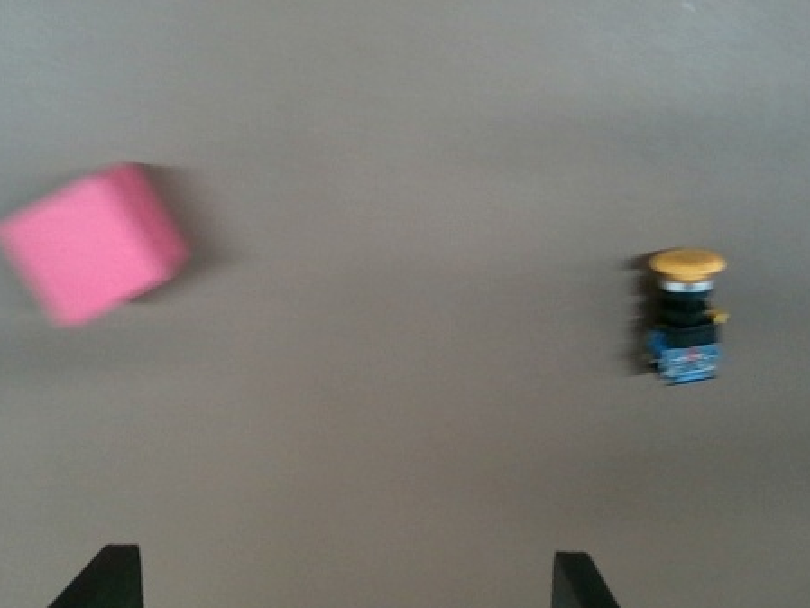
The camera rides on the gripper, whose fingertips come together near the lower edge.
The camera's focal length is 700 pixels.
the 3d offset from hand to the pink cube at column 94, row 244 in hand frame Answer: Left 13.7 centimetres, up 8.6 centimetres and forward 19.0 centimetres
